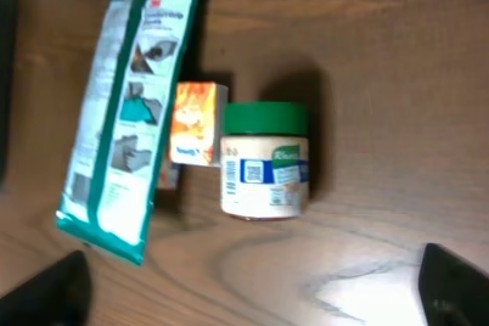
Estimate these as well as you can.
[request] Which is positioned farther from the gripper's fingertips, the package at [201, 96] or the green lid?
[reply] the package
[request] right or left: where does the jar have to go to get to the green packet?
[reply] left
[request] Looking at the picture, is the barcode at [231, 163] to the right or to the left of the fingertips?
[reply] left
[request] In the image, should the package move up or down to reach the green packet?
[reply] down
